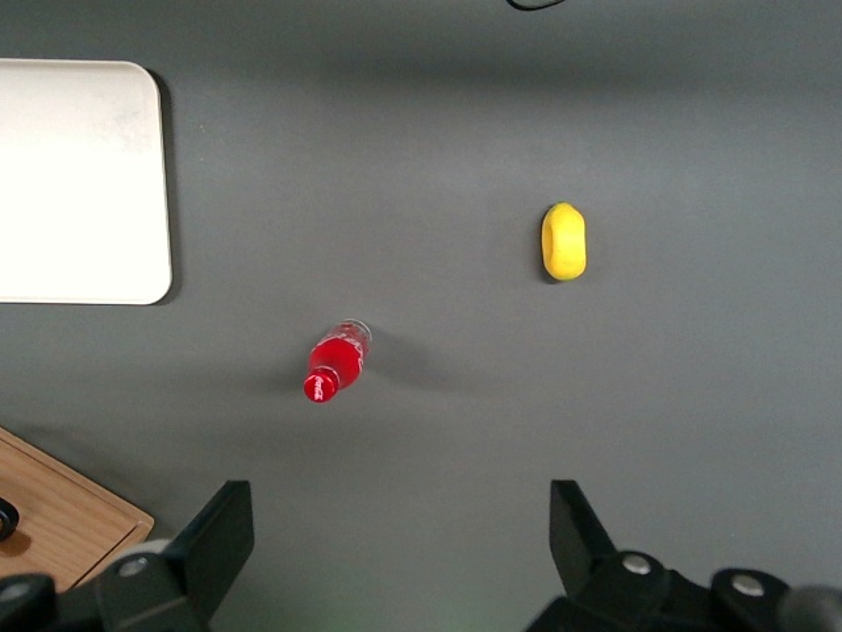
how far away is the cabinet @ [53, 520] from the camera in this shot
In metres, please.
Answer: approximately 0.560 m
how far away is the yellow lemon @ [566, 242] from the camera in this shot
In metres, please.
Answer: approximately 0.546 m
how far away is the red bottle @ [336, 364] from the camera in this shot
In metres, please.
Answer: approximately 0.463 m
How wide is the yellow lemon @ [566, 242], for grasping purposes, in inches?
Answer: approximately 2.1 in
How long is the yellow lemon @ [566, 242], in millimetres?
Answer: approximately 88 mm
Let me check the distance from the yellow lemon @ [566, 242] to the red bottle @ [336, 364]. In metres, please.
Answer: approximately 0.276 m
